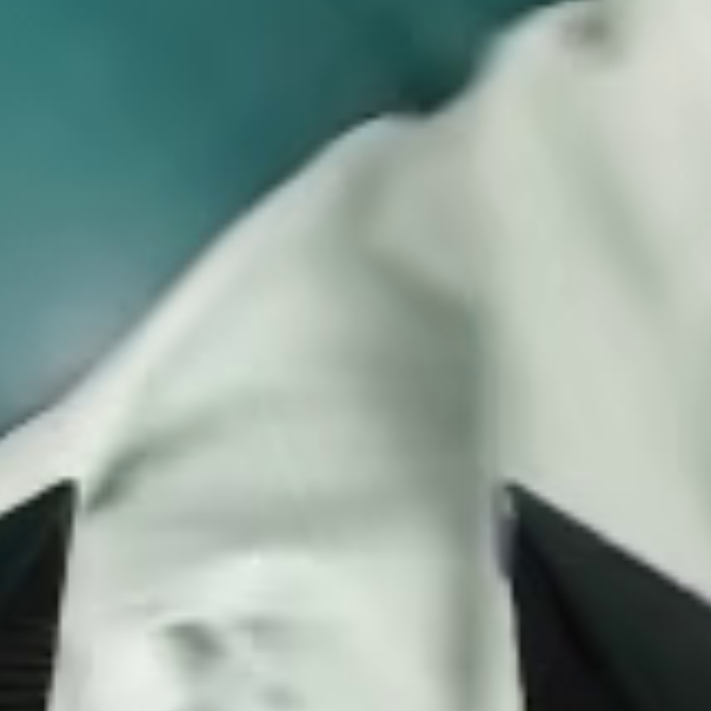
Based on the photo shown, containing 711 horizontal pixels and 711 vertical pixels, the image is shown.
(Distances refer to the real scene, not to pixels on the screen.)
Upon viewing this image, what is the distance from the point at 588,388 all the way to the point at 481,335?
2.6cm

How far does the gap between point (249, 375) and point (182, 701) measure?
2.98 inches

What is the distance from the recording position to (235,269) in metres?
0.365

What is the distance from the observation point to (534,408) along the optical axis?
13.86 inches

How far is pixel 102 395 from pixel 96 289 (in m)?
0.025

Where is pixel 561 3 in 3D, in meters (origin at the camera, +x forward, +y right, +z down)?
(0.363, 0.047, -0.081)

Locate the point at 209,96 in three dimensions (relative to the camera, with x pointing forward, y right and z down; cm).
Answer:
(37.1, -3.4, -6.1)

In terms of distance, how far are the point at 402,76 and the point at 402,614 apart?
123 millimetres

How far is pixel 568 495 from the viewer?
0.355 meters

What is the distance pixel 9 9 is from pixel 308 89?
75 mm

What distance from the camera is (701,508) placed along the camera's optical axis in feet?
1.167

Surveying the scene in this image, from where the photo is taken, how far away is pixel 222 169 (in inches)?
14.60

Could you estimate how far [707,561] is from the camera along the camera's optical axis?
1.167ft

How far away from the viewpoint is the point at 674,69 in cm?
35.1

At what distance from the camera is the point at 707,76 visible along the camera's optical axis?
13.82 inches

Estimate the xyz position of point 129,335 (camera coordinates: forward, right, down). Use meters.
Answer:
(0.373, -0.053, -0.005)

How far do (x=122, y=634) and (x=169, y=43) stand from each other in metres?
0.138

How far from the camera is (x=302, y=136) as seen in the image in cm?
36.9
